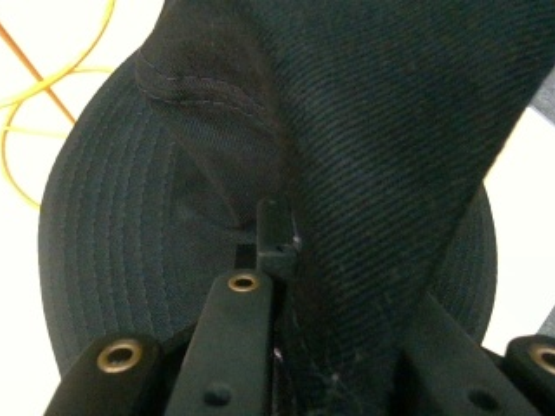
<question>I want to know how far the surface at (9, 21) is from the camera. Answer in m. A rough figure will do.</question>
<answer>~0.40 metres</answer>
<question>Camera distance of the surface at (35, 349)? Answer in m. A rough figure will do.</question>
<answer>~0.31 metres</answer>
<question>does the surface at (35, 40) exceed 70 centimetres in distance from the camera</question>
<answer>No</answer>
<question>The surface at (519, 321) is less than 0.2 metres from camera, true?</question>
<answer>No</answer>
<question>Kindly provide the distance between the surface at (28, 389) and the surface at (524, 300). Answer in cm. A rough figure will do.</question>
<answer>~46 centimetres</answer>
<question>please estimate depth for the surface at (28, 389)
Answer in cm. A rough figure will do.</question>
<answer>~30 centimetres</answer>
